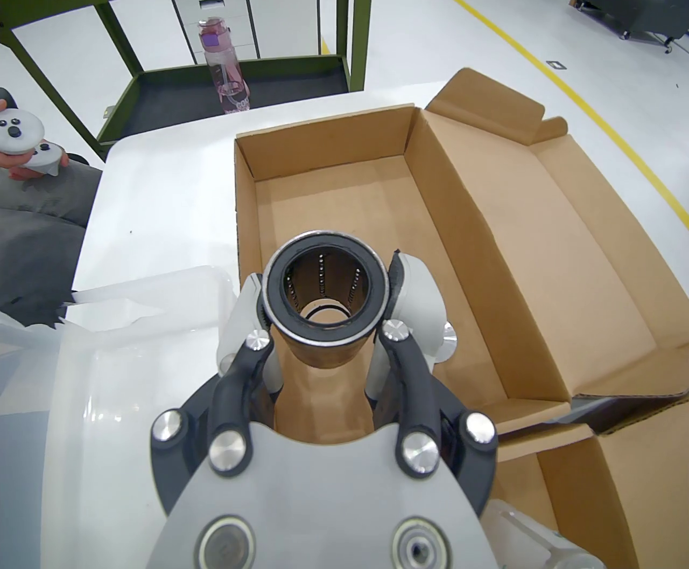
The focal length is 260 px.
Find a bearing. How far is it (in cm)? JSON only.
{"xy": [328, 345], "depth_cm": 9.7}
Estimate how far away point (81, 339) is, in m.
0.238
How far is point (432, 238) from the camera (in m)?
0.289
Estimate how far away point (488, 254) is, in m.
0.218
